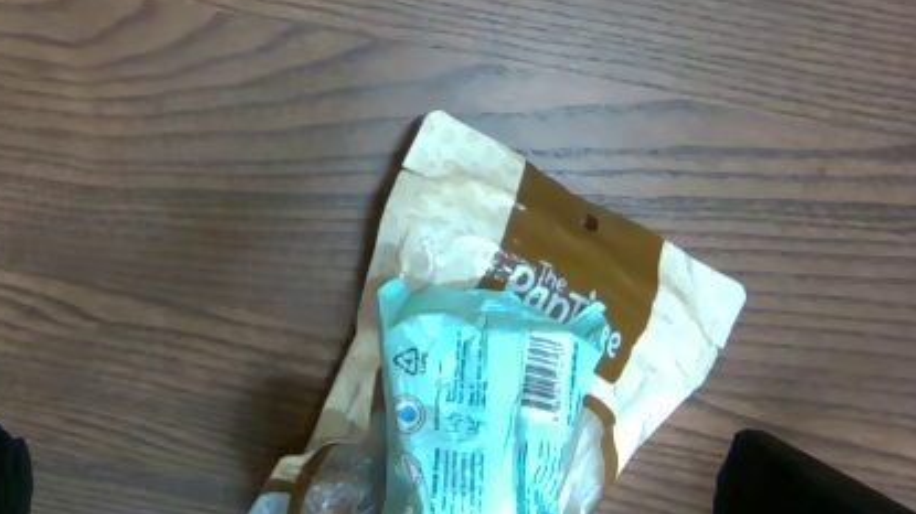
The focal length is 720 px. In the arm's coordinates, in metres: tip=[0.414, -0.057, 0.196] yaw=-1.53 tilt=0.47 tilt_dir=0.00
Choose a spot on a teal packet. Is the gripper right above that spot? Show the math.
Teal packet: at (486, 365)
Spot straight below the gripper: (348, 300)
Error right in the image ≈ 0.046 m
Error up in the image ≈ -0.016 m
Image right, in the arm's axes = (cos(yaw), sin(yaw)) = (cos(-1.53), sin(-1.53)) = (0.041, -0.999)
Image up, in the arm's axes = (-sin(yaw), cos(yaw)) = (0.999, 0.041)
Move = error right * image right + error up * image up = 0.046 * (0.041, -0.999) + (-0.016) * (0.999, 0.041) = (-0.014, -0.047) m
New position = tip + move = (0.414, -0.057) + (-0.014, -0.047) = (0.400, -0.104) m
Length of the move = sqrt((-0.014)^2 + (-0.047)^2) = 0.049 m
Lined up (within 0.02 m)? 0.049 >= 0.02, so no
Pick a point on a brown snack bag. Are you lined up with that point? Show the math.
Brown snack bag: at (486, 228)
Spot straight below the gripper: (348, 300)
Error right in the image ≈ 0.049 m
Error up in the image ≈ 0.030 m
Image right, in the arm's axes = (cos(yaw), sin(yaw)) = (cos(-1.53), sin(-1.53)) = (0.041, -0.999)
Image up, in the arm's axes = (-sin(yaw), cos(yaw)) = (0.999, 0.041)
Move = error right * image right + error up * image up = 0.049 * (0.041, -0.999) + 0.030 * (0.999, 0.041) = (0.032, -0.048) m
New position = tip + move = (0.414, -0.057) + (0.032, -0.048) = (0.446, -0.105) m
Length of the move = sqrt(0.032^2 + (-0.048)^2) = 0.058 m
Lined up (within 0.02 m)? 0.058 >= 0.02, so no
